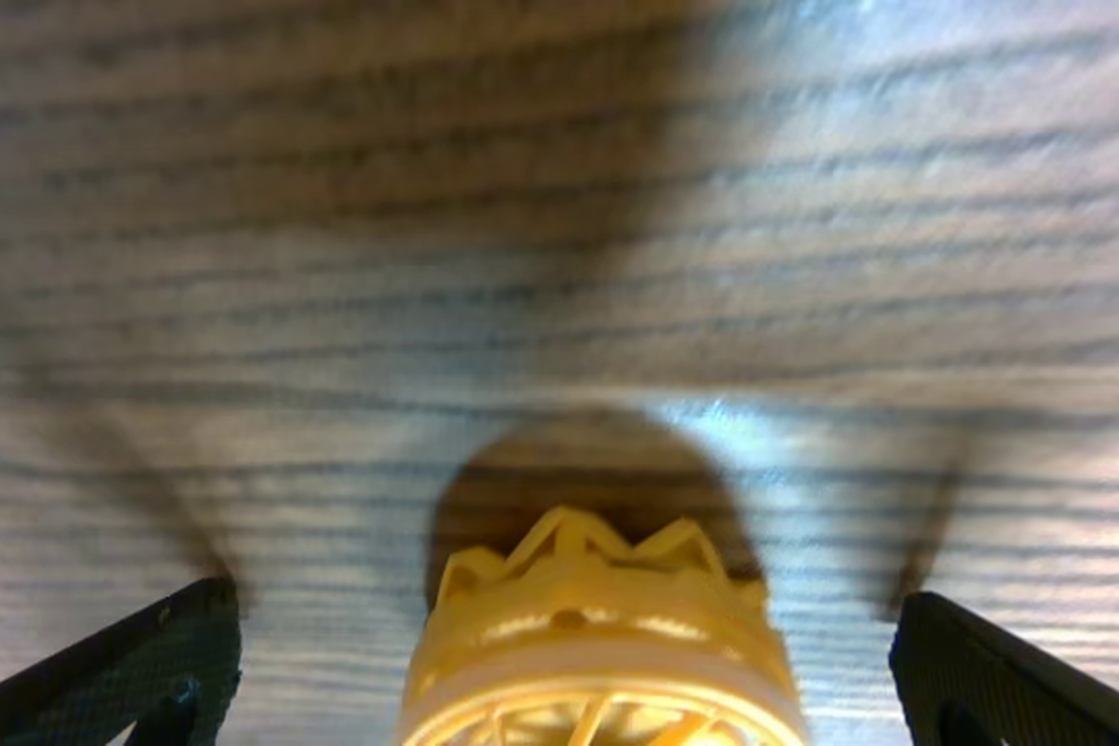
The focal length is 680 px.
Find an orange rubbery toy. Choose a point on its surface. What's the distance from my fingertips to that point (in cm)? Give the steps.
Where the fingertips would meet: pixel (563, 614), depth ≈ 9.5 cm
Orange rubbery toy: pixel (601, 645), depth ≈ 7.0 cm
Forward = object depth − fingertip depth = 7.0 − 9.5 = -2.5 cm
Right of the fingertips ≈ 0.4 cm
Down from the fingertips ≈ -0.6 cm
Total distance = √(forward² + right² + down²) = √((-2.5)² + 0.4² + (-0.6)²) = 2.6 cm
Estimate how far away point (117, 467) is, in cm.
8.3
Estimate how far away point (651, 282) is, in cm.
6.8
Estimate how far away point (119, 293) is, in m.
0.07
